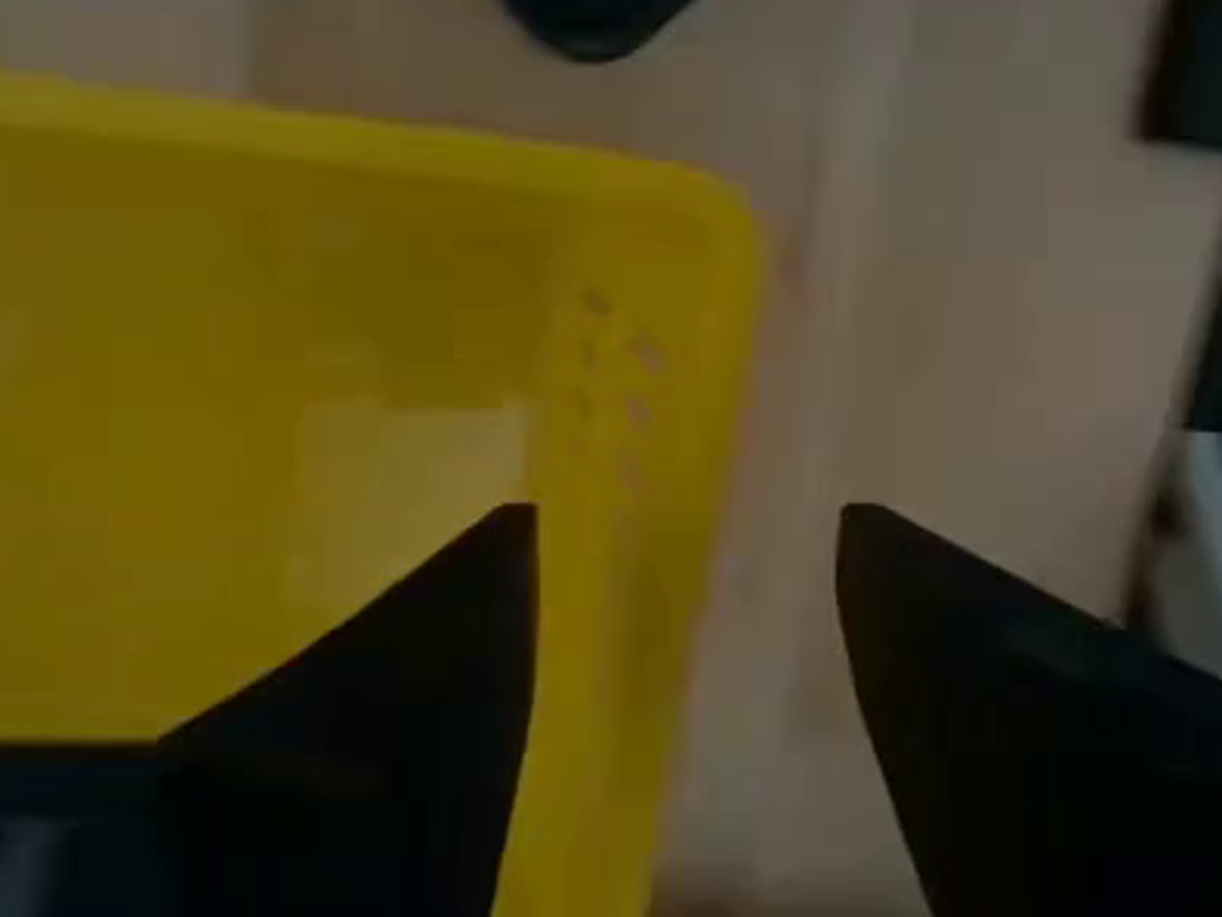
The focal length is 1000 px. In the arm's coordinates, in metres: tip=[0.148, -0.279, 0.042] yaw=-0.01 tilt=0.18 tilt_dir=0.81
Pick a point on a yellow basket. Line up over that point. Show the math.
Yellow basket: pixel (97, 365)
Where the gripper would land: (627, 418)
Gap right in the image ≈ -0.083 m
Gap up in the image ≈ 0.012 m
Image right, in the arm's axes = (cos(yaw), sin(yaw)) = (cos(-0.01), sin(-0.01)) = (1.000, -0.010)
Image up, in the arm's axes = (-sin(yaw), cos(yaw)) = (0.010, 1.000)
Move = gap right * image right + gap up * image up = -0.083 * (1.000, -0.010) + 0.012 * (0.010, 1.000) = (-0.083, 0.013) m
New position = tip + move = (0.148, -0.279) + (-0.083, 0.013) = (0.065, -0.266) m
Distance to move = sqrt((-0.083)^2 + 0.013^2) = 0.084 m
Lined up to begin with (within 0.02 m)? 0.084 >= 0.02, so no
